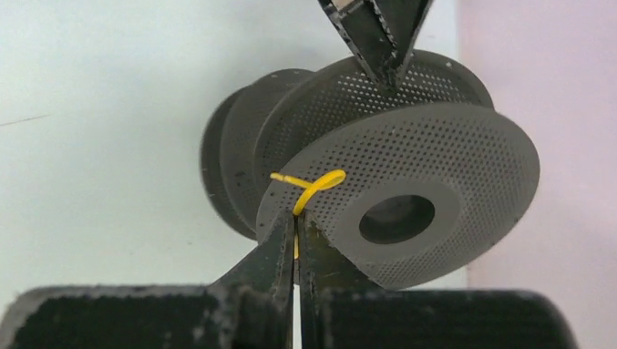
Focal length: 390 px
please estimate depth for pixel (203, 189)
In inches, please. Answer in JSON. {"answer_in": 17}
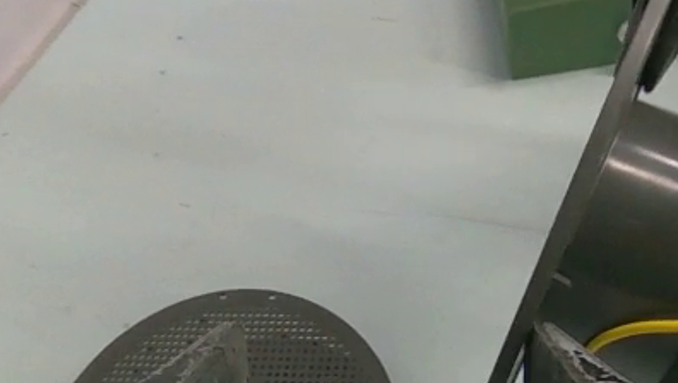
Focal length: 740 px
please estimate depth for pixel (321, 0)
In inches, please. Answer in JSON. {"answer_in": 27}
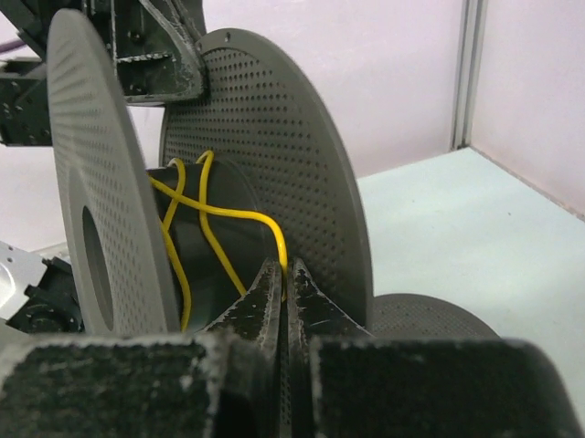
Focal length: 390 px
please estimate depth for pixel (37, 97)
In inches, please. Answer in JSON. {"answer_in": 12}
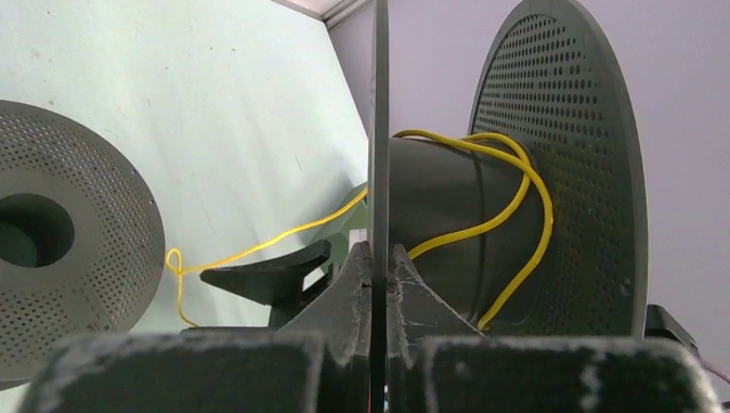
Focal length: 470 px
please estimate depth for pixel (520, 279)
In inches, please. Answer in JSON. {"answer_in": 6}
